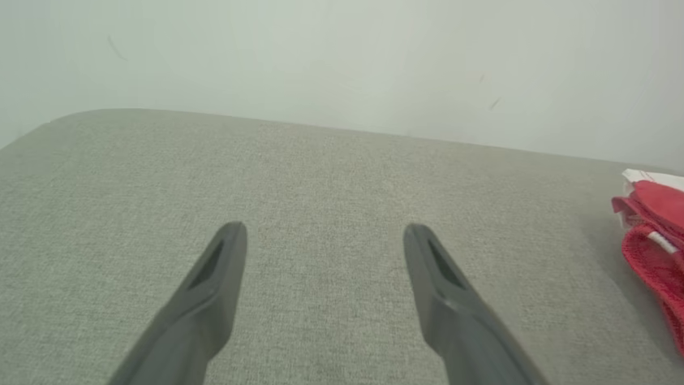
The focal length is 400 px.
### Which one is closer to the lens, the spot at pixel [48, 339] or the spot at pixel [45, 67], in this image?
the spot at pixel [48, 339]

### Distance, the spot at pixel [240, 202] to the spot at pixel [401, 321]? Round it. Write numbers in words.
six inches

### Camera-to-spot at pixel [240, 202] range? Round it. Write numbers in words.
twelve inches

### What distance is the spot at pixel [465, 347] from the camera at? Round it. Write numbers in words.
three inches

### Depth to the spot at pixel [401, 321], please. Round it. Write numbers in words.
nine inches

